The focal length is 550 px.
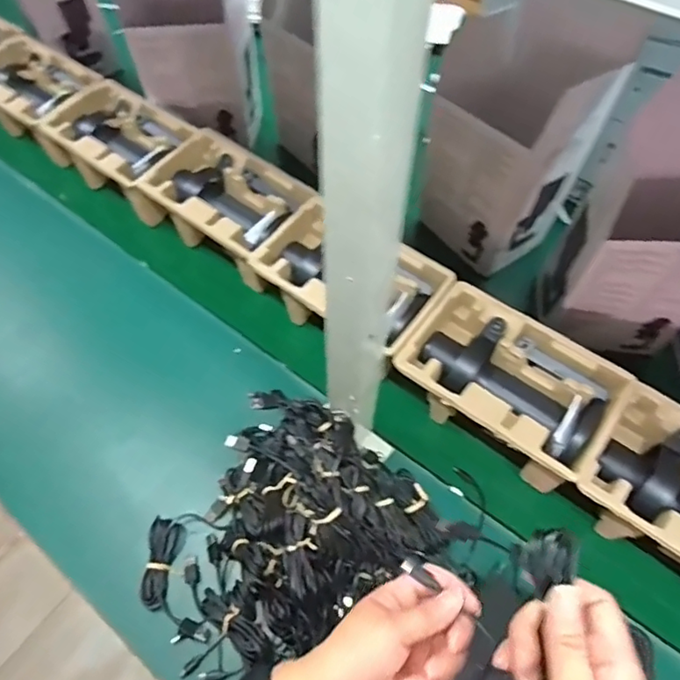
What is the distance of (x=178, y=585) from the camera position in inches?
23.69

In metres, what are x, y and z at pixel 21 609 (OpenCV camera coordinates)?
(-0.718, 0.603, 1.232)

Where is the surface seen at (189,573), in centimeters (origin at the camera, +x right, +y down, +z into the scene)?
(-16.6, 25.4, 60.8)

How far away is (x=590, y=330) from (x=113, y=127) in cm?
76.1

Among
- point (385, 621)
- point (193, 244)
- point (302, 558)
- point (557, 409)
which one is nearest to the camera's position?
point (385, 621)

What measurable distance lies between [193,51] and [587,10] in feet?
1.729

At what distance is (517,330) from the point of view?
25.86 inches

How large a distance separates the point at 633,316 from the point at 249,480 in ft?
1.610

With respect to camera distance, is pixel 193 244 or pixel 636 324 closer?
pixel 636 324

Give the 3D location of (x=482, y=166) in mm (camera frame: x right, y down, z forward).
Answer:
(172, -214, 681)

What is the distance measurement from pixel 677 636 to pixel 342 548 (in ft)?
1.240

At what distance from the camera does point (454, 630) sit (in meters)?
0.387

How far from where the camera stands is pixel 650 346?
28.78 inches

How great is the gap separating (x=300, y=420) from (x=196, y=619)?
0.232m

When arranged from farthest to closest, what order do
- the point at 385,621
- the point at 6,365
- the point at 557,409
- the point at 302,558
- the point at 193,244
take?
the point at 193,244
the point at 6,365
the point at 557,409
the point at 302,558
the point at 385,621

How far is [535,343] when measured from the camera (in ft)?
2.131

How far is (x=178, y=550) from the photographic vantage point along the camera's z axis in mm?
622

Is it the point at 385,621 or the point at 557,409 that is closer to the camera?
the point at 385,621

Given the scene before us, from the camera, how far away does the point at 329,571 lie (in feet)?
1.840

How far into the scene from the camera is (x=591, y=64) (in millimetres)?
571

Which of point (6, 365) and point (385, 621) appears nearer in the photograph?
point (385, 621)

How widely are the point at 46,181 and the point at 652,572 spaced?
105.7 centimetres

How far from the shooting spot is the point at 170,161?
79.0 cm
